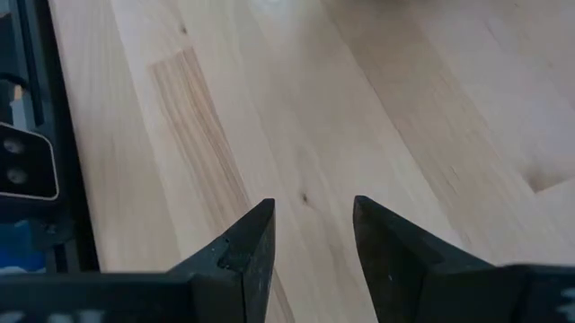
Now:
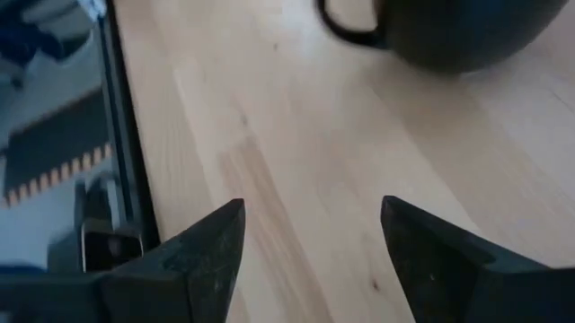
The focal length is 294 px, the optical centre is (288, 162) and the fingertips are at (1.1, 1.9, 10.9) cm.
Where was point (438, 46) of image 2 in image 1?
out of view
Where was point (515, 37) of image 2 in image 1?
out of view
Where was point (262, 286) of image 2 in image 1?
[191, 200]
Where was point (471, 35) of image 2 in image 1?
out of view
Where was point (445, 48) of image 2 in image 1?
out of view
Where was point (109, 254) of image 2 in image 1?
[6, 153]
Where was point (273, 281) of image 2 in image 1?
[202, 195]
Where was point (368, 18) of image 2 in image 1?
out of view
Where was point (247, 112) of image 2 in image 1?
[186, 19]
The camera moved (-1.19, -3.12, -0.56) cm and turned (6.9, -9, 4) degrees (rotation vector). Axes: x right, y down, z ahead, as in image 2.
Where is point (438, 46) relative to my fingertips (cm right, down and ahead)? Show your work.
Match in image 1: out of view, so can't triangulate
Depth by eye ≈ 15.8 cm
Right of the camera ≈ 8.2 cm
Down from the camera ≈ -6.3 cm
From the fingertips = (right, down, depth) − fingertips = (8.2, -6.3, 15.8) − (1.1, 1.9, 10.9) = (7.1, -8.2, 4.9) cm
Would closing now pinch that exact spot? no
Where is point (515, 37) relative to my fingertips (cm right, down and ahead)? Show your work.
Match in image 1: out of view, so can't triangulate
Depth by eye ≈ 14.9 cm
Right of the camera ≈ 11.7 cm
Down from the camera ≈ -6.4 cm
From the fingertips = (right, down, depth) − fingertips = (11.7, -6.4, 14.9) − (1.1, 1.9, 10.9) = (10.6, -8.3, 4.0) cm
Would closing now pinch that exact spot? no
